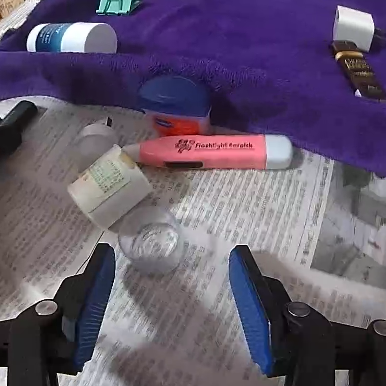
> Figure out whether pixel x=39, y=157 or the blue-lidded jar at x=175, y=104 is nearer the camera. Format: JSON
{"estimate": "blue-lidded jar at x=175, y=104"}
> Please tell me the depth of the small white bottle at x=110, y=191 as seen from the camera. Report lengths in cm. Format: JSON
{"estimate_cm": 12.7}
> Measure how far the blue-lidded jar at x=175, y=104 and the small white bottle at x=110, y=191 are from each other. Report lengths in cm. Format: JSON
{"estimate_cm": 5.1}
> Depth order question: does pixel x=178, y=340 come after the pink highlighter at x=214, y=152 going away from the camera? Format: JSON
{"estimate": false}
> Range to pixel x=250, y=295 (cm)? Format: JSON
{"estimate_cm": 8.9}
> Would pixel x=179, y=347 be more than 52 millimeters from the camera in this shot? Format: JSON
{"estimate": true}
